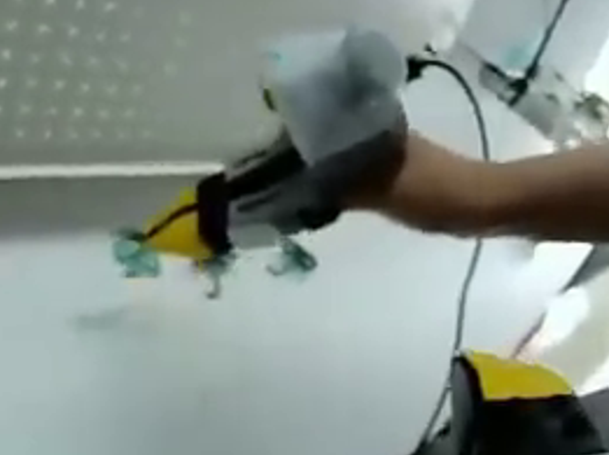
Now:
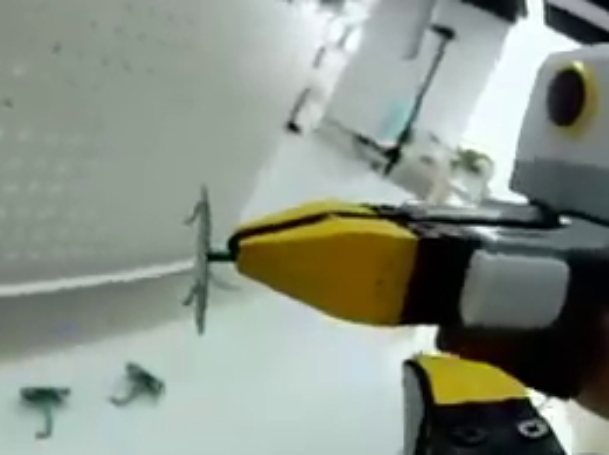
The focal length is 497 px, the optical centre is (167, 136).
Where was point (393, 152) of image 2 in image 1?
[519, 84]
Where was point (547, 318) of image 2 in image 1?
moved
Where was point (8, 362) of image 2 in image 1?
hidden
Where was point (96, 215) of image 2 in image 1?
[263, 104]
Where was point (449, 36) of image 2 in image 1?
out of view
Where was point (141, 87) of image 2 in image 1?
out of view
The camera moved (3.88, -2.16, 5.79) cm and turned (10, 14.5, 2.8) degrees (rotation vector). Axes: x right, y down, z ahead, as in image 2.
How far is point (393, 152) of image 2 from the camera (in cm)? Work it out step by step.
Match in image 1: (519, 84)
Lens distortion: too large to triangulate
Depth by eye ≈ 221.6 cm
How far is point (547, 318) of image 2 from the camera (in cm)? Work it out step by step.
Match in image 1: it moved, so can't triangulate
Depth by eye ≈ 10.2 cm
